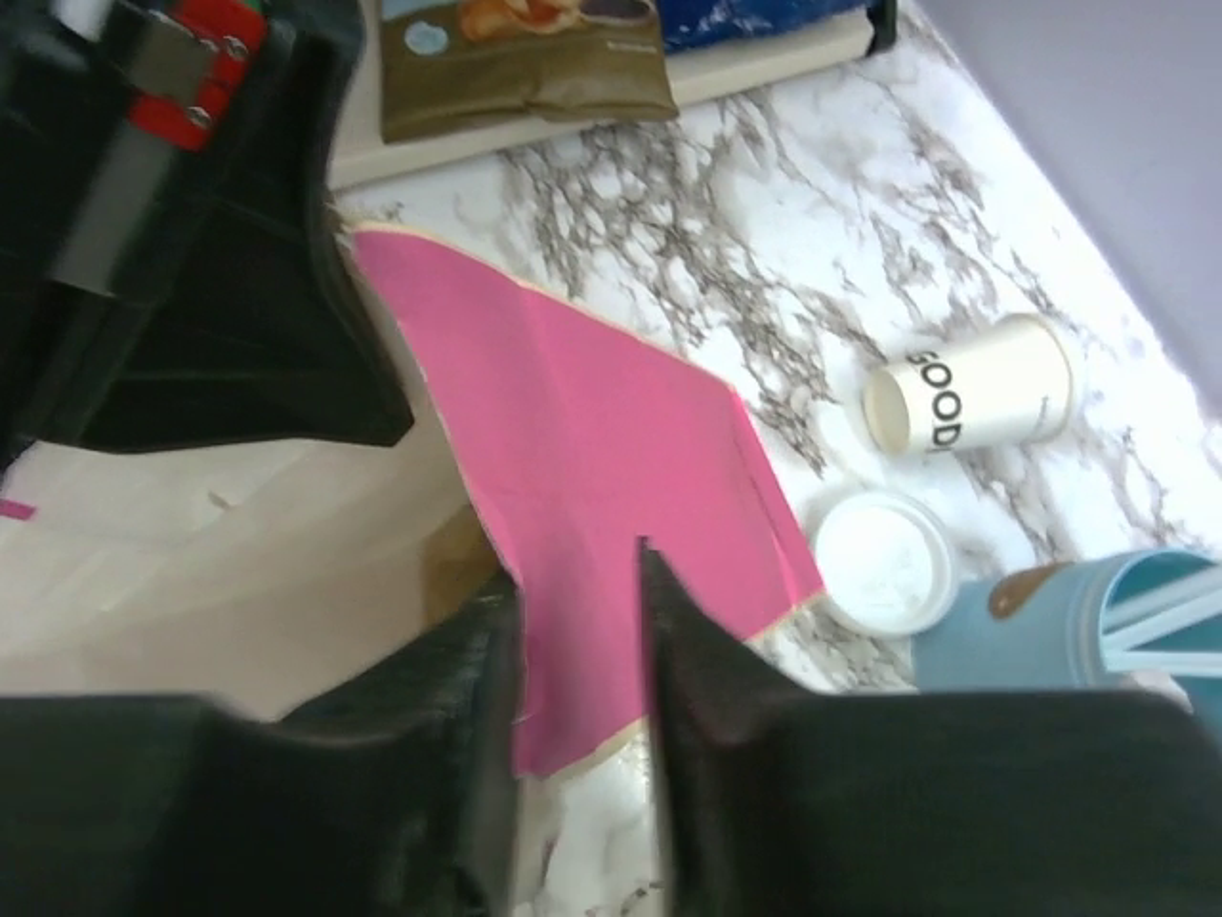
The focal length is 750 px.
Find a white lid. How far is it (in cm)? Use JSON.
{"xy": [884, 554], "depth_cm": 48.0}
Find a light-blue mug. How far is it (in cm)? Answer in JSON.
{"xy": [1020, 631], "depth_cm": 39.7}
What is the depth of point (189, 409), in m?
0.157
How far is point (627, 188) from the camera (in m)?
0.543
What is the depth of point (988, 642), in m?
0.421
